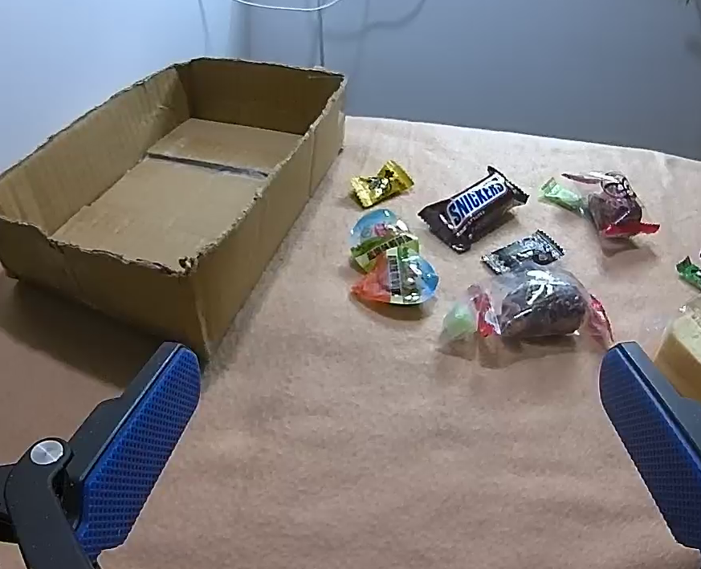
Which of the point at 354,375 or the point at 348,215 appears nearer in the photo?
the point at 354,375

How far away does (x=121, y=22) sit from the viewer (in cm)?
41.7

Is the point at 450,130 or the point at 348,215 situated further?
the point at 450,130

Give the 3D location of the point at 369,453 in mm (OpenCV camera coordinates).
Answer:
(7, 76, 212)

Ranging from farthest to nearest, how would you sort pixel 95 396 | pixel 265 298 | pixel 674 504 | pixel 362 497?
pixel 265 298, pixel 95 396, pixel 362 497, pixel 674 504

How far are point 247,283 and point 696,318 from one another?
247 mm

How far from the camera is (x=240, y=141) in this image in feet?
1.33

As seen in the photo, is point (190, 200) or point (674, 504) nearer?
point (674, 504)

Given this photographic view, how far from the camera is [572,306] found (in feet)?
0.81

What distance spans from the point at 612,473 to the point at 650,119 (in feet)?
2.76

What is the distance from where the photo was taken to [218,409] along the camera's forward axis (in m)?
0.23

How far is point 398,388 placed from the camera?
238 millimetres

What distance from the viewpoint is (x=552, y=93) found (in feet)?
2.57

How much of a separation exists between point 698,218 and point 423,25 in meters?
0.58

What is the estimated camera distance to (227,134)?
0.42 metres

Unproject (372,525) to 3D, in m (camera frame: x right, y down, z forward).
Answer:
(0.007, 0.100, 0.187)

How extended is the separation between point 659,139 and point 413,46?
20.71 inches

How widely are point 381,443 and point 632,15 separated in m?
0.84

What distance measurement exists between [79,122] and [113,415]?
30.4 cm

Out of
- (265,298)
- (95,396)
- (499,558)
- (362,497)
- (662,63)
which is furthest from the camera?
(662,63)

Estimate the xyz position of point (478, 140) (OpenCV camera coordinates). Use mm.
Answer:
(119, -132, 433)

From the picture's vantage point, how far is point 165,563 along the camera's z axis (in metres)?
0.17

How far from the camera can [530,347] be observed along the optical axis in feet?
0.84
